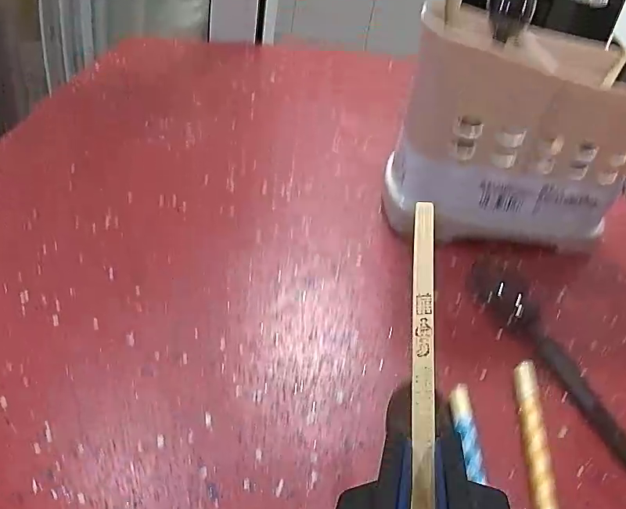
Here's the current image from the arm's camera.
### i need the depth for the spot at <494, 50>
Looks like 20.0cm.

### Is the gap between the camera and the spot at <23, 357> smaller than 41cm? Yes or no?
yes

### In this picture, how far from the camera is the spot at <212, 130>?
38.4cm or so.

